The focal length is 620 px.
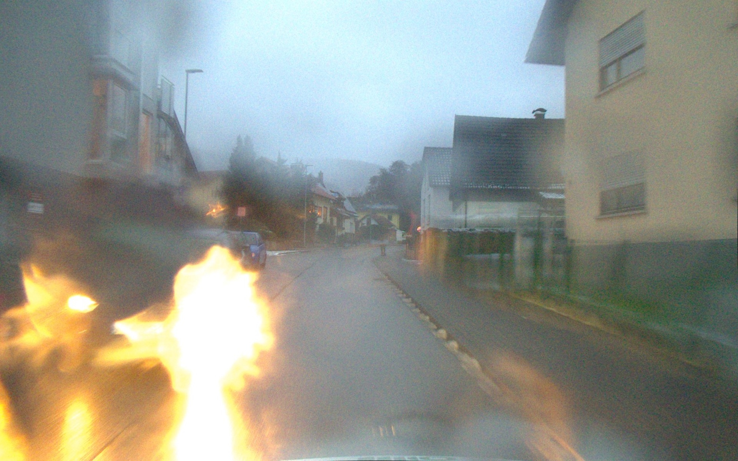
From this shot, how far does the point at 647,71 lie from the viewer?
43.1 ft

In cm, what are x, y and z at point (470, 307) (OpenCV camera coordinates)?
(178, 143, 1157)

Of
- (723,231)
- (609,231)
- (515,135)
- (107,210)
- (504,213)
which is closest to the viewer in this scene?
(723,231)

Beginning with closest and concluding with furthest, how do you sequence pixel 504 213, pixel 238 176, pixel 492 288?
pixel 492 288 → pixel 504 213 → pixel 238 176

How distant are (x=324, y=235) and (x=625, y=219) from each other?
62.9m

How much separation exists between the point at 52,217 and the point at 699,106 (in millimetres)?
15445

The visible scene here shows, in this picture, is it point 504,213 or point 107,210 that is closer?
point 107,210

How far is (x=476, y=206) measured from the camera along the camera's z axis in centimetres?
3830

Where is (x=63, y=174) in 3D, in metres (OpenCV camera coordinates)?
(-8.45, -1.34, 16.82)

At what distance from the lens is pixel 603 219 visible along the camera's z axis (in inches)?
581

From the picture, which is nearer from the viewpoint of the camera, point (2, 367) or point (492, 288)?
point (2, 367)

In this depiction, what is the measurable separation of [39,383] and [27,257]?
1070cm

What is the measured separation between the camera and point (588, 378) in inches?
237

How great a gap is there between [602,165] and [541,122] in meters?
28.2

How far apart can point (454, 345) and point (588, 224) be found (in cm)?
860

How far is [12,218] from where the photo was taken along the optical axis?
50.0 ft

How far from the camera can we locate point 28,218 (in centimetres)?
1539

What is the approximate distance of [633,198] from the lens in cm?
1423

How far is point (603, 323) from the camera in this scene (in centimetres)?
917

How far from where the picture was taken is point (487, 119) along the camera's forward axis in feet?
139

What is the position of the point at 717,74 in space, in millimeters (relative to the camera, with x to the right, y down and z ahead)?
(6053, -2560, 10970)

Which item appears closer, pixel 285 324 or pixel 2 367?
pixel 2 367

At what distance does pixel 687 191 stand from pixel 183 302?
9470 mm
